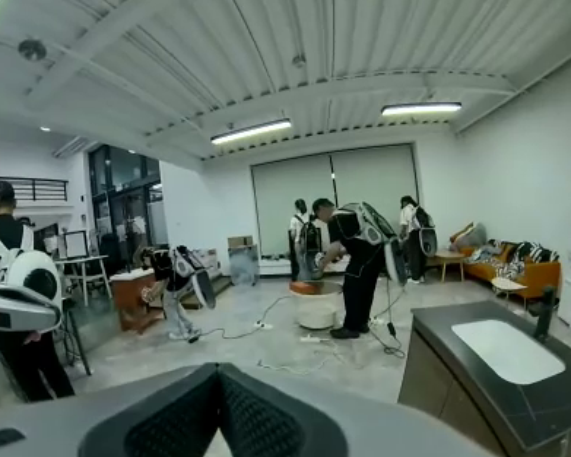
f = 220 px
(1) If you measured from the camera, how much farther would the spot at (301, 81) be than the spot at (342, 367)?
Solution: about 3.2 ft
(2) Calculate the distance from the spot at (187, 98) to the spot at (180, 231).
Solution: about 12.0 ft
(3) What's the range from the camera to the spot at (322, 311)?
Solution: about 7.8 ft
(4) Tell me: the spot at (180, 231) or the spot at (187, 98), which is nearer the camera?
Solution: the spot at (187, 98)
